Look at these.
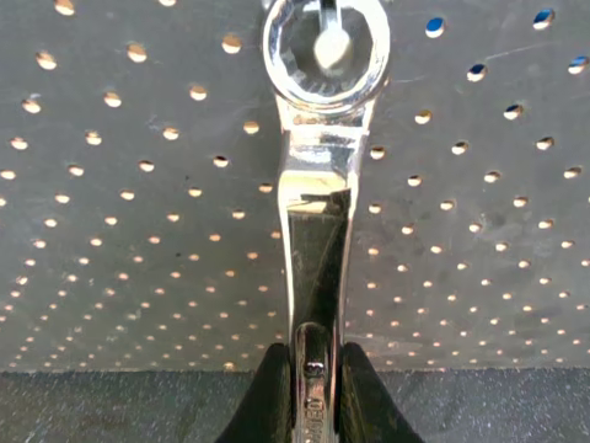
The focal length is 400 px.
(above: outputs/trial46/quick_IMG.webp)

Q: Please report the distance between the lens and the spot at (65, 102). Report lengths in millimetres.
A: Approx. 119 millimeters.
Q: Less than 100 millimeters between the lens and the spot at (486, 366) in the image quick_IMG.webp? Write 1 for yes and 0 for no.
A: 0
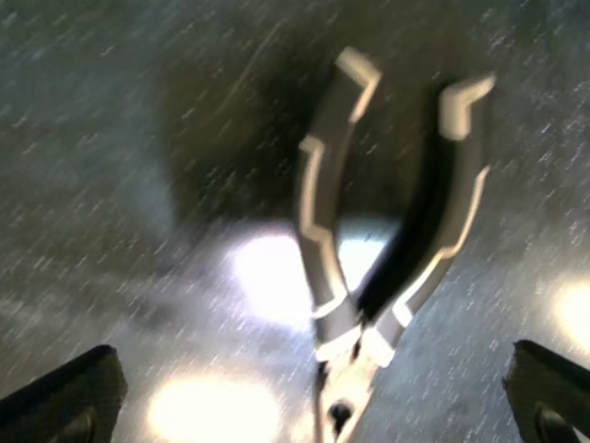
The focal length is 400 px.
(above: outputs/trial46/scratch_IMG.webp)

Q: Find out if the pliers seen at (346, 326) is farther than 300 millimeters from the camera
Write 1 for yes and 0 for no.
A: 0
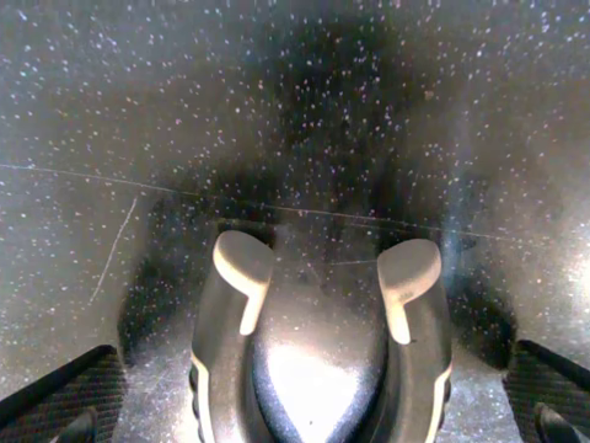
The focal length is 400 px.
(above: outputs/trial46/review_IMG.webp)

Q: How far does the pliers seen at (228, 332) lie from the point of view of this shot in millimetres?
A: Approx. 76 millimeters.
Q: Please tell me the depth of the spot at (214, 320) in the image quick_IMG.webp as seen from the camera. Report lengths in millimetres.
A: Approx. 217 millimeters.
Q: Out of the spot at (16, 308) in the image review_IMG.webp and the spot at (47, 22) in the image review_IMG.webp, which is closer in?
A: The spot at (47, 22) in the image review_IMG.webp.
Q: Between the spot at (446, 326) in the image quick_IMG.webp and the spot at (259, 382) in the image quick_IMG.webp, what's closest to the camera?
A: The spot at (259, 382) in the image quick_IMG.webp.
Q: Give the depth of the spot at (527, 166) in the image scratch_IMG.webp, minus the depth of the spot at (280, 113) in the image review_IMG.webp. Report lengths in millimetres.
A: 56 millimeters.
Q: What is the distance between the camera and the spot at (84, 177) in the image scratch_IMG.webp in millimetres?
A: Approx. 126 millimeters.
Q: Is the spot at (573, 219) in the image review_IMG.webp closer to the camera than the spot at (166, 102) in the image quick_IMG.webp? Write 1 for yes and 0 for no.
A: 1
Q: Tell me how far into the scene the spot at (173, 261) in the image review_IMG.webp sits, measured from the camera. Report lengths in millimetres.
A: Approx. 87 millimeters.
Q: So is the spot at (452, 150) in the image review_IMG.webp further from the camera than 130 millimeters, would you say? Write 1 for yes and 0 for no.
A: 0
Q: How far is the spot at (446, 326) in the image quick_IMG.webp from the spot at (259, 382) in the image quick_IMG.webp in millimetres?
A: Approx. 162 millimeters.
